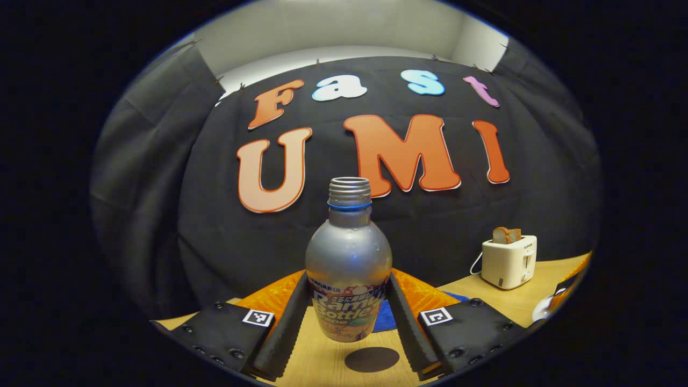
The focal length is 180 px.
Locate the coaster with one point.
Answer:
(372, 359)

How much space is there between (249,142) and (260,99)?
34.8 centimetres

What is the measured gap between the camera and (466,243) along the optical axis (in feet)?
1.475

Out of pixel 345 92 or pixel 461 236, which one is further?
pixel 345 92

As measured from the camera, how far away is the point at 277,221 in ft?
1.509

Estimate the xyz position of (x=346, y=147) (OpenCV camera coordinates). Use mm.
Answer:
(9, -171, 506)

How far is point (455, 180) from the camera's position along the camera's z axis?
0.469 meters

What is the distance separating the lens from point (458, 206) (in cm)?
46.3

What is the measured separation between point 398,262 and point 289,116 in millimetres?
693

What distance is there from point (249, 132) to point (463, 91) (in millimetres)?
1079

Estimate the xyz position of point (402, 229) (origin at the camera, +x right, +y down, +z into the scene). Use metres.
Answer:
(0.164, 0.103, 0.454)

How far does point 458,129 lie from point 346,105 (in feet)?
1.475

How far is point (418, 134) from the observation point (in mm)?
507

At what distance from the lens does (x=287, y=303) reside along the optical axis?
0.086 meters

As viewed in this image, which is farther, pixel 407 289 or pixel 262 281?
pixel 262 281

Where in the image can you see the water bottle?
(348,269)

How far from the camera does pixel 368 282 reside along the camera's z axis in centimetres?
10.0

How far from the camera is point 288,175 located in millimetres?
494

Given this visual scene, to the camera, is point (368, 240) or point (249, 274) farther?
point (249, 274)
